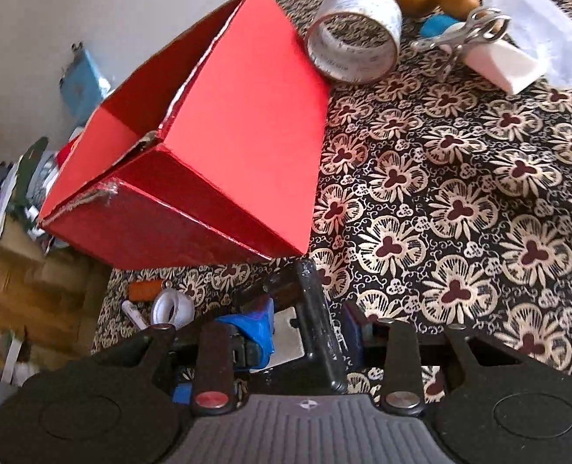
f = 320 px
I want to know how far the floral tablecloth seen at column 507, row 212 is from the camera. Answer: 152 millimetres or so.
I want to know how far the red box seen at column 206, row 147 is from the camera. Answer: 159 millimetres or so.
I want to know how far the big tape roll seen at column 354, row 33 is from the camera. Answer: 325 millimetres or so.
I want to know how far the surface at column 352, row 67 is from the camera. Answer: 282 millimetres or so.
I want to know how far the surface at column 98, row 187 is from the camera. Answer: 174 millimetres or so.
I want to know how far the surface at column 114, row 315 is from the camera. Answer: 352 millimetres or so.
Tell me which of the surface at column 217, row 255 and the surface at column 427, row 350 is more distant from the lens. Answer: It's the surface at column 217, row 255.
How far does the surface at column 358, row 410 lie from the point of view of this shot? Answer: Maybe 54 millimetres.
